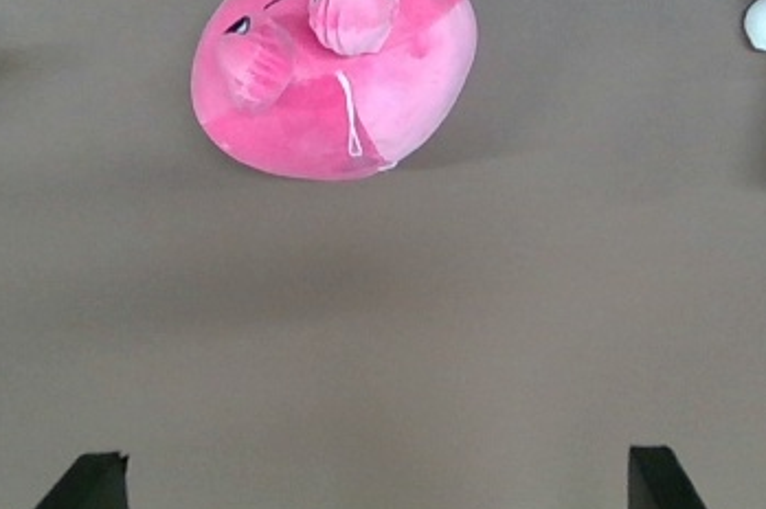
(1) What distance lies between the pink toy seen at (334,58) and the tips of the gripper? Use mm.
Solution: approx. 342 mm
